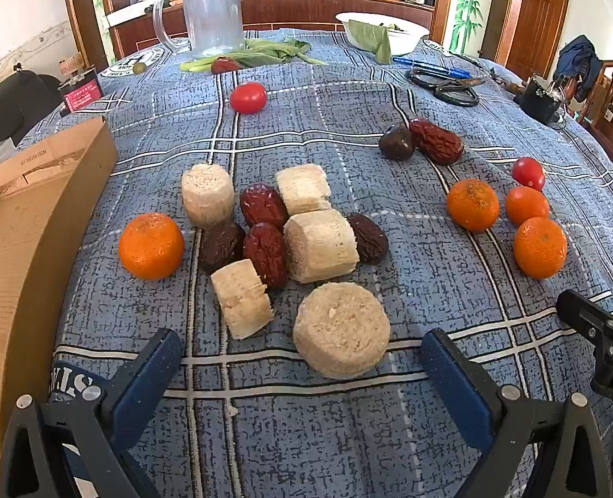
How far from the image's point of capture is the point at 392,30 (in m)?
0.289

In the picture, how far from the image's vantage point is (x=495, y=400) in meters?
0.058

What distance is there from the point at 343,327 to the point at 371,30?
390mm

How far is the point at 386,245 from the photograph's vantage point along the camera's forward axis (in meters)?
0.128

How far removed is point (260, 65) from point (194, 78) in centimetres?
8.2

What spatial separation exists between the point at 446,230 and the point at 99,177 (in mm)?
227

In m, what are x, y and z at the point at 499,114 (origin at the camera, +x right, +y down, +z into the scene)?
(0.235, -0.163, 0.258)

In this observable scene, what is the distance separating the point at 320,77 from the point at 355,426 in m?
0.247

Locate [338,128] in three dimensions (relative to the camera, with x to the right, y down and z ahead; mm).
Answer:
(25, -92, 202)

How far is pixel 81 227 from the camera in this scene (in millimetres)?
135

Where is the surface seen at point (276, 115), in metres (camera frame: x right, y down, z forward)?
(-0.024, -0.109, 0.212)

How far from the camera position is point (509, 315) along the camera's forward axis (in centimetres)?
11.5

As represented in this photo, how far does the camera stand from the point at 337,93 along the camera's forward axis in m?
0.219

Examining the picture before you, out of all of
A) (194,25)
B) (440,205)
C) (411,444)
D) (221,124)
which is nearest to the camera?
(411,444)

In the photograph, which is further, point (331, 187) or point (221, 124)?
point (221, 124)

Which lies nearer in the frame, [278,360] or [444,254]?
[278,360]

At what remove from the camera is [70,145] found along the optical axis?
16.1cm

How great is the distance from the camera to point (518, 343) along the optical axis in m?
0.105

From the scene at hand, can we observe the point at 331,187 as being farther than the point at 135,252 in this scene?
Yes

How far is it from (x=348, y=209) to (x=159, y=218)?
0.096 meters

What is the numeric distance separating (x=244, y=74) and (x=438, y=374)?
0.861ft

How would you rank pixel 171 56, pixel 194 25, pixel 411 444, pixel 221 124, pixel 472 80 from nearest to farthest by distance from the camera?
pixel 411 444, pixel 221 124, pixel 194 25, pixel 472 80, pixel 171 56

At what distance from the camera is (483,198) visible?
130mm
